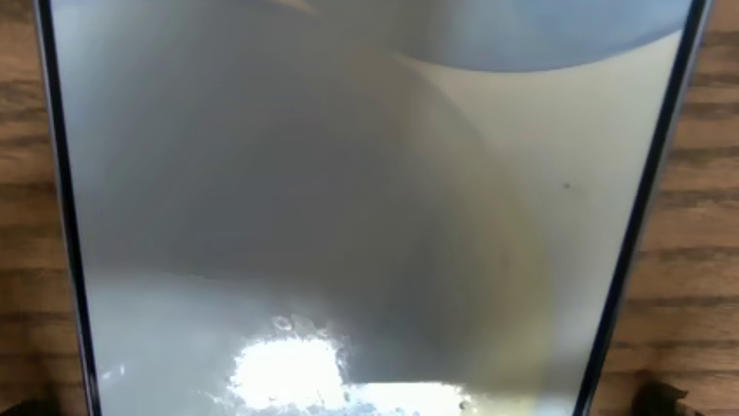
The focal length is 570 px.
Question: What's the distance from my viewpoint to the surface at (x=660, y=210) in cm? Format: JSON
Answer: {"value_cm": 8.4}

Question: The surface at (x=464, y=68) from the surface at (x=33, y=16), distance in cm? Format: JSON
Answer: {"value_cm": 5.5}

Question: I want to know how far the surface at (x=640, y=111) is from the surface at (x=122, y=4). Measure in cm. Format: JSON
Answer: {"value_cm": 6.5}

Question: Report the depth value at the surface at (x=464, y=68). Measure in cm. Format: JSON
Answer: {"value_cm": 7.0}

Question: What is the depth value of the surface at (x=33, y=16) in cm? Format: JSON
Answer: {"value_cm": 7.0}

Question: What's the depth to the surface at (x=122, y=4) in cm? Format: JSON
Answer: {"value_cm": 6.4}

